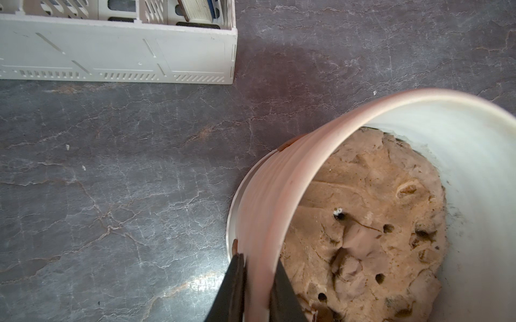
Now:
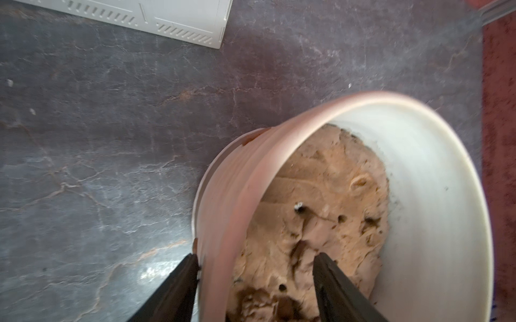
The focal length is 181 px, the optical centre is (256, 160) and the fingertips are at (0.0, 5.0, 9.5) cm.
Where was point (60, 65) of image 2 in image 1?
[102, 126]
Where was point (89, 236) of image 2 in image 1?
[132, 272]
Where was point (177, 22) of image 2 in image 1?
[191, 71]
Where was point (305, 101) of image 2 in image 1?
[325, 118]
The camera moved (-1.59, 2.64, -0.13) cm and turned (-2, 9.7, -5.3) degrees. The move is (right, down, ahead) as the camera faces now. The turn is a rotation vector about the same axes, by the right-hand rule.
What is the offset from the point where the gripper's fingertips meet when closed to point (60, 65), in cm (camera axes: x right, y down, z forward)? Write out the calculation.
Match in image 1: (102, 126)
Lens distortion: small, but non-square pixels can throw off triangulation
Estimated depth ≈ 18.4 cm
Right of the camera ≈ -19.9 cm
Down from the camera ≈ -9.0 cm
Offset = (right, down, depth) - fingertips = (-19.9, -9.0, 18.4) - (0.0, 5.0, 9.5) = (-19.9, -14.0, 8.9) cm
Is that point where the fingertips would close? no
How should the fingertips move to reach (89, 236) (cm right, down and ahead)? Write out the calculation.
Match in image 1: (132, 272)
Lens distortion: small, but non-square pixels can throw off triangulation
Estimated depth ≈ 18.9 cm
Right of the camera ≈ -17.4 cm
Down from the camera ≈ 7.5 cm
Offset = (right, down, depth) - fingertips = (-17.4, 7.5, 18.9) - (0.0, 5.0, 9.5) = (-17.4, 2.5, 9.4) cm
Is that point where the fingertips would close? no
